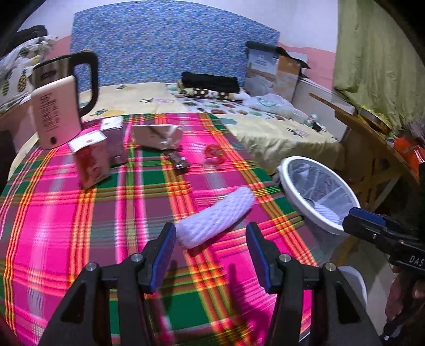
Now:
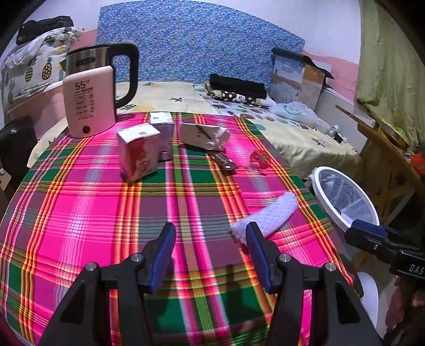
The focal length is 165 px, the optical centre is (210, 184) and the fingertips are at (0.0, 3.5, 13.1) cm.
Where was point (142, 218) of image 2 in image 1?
[95, 223]
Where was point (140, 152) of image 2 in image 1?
[90, 160]
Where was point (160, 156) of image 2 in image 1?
[112, 161]
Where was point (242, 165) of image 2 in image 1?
[197, 162]
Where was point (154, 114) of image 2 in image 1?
[107, 119]
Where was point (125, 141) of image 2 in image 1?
[74, 151]
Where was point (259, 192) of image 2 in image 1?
[212, 189]
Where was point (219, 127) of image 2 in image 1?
[171, 126]
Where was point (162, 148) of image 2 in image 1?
[113, 153]
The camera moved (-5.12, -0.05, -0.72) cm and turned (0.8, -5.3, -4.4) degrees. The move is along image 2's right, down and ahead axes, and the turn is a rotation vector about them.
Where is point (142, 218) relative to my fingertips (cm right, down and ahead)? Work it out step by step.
Same point in image 1: (95, 223)
Lens distortion: too large to triangulate
Estimated depth ~ 18.3 cm
Right of the camera ~ -8.1 cm
Down from the camera ~ 4.1 cm
From the fingertips = (right, down, depth) - fingertips = (-8.1, 4.1, 18.3) - (0.0, 3.5, 13.1) = (-8.1, 0.6, 5.2) cm
Between the fingers? no
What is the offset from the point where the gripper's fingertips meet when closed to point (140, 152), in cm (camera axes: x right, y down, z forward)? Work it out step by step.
Same point in image 1: (90, 160)
Lens distortion: too large to triangulate
Estimated depth ~ 20.3 cm
Right of the camera ~ -9.2 cm
Down from the camera ~ -4.2 cm
From the fingertips = (right, down, depth) - fingertips = (-9.2, -4.2, 20.3) - (0.0, 3.5, 13.1) = (-9.2, -7.7, 7.2) cm
Between the fingers? no
